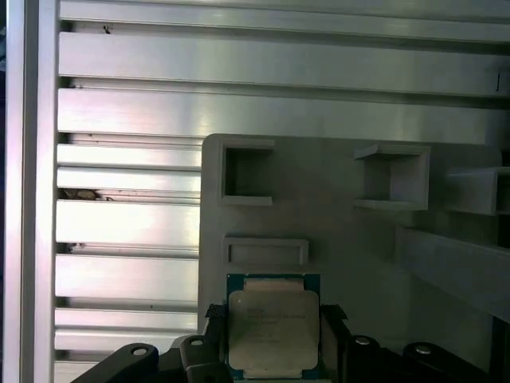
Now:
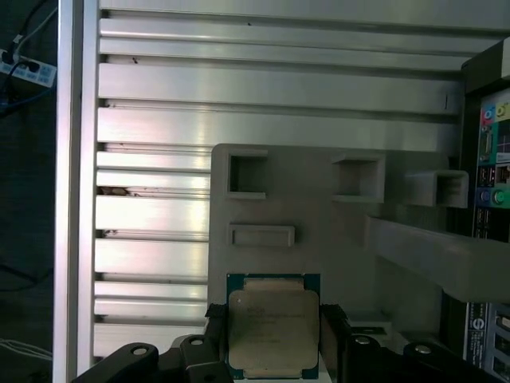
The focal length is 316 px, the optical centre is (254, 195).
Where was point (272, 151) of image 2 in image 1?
[279, 143]
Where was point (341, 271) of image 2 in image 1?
[366, 295]
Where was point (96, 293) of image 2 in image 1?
[57, 322]
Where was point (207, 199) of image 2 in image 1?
[197, 204]
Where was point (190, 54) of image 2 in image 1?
[175, 21]
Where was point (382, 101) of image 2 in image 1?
[417, 82]
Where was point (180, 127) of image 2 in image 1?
[163, 113]
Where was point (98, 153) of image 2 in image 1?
[59, 146]
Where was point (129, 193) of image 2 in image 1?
[100, 197]
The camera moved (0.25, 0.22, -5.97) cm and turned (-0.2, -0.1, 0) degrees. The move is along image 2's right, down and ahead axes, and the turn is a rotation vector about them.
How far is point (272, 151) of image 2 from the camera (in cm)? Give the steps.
In image 1: (279, 143)
Lens distortion: small
With the camera's turn undone = (279, 143) rotated by (0.2, 0.1, 0) degrees = (280, 142)
Disparity in y = 142 - 151 = -9 px, too small to triangulate
Estimated depth ≈ 28.2 cm
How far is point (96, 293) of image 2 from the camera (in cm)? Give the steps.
In image 1: (57, 322)
Lens distortion: small
With the camera's turn undone = (57, 322) rotated by (0.2, 0.1, 0) degrees = (58, 321)
Disparity in x = 58 - 96 = -38 px
Pixels from centre = 58 - 254 = -196 px
Depth = (focal length × move right - pixels from centre × move ahead) / disparity = (316 × 0.25 - (-196) × (-5.97)) / (-38) = (79 - 1170.12) / (-38) = -1091.12 / (-38) = 28.7 cm
